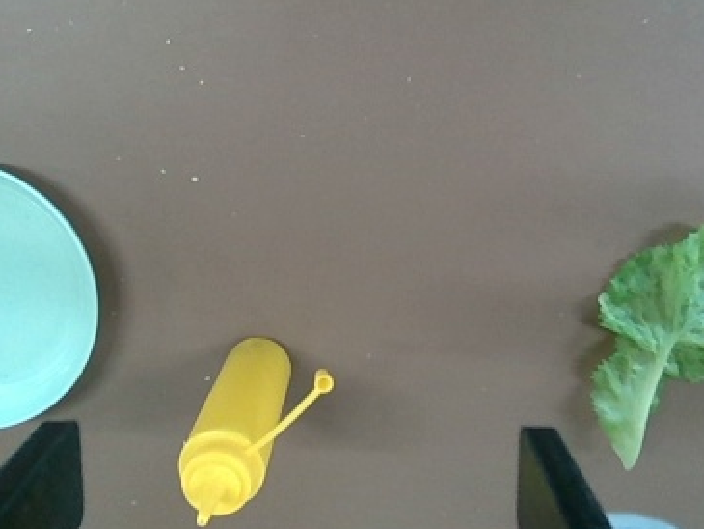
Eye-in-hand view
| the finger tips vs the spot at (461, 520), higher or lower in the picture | Higher |
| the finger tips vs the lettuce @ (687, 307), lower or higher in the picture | Lower |
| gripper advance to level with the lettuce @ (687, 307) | 33.4 cm |
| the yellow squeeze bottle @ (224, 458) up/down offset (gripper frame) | Down 12.0 cm |
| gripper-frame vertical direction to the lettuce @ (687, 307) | Down |
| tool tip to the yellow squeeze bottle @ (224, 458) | 25.9 cm |
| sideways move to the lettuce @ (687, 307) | Right 24.0 cm |
